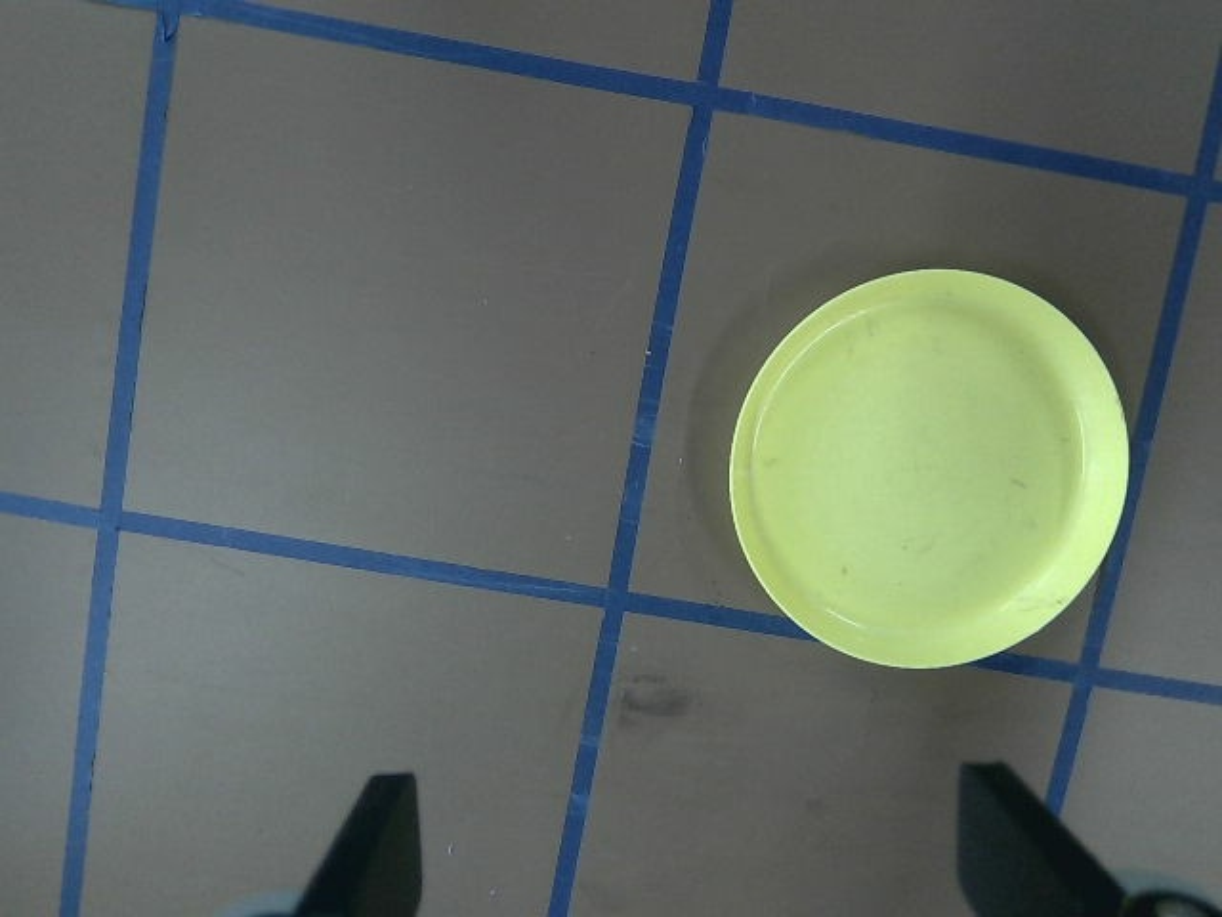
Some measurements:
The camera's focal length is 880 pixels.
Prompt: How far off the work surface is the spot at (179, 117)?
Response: 0.0 centimeters.

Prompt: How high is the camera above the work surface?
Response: 41.1 centimeters.

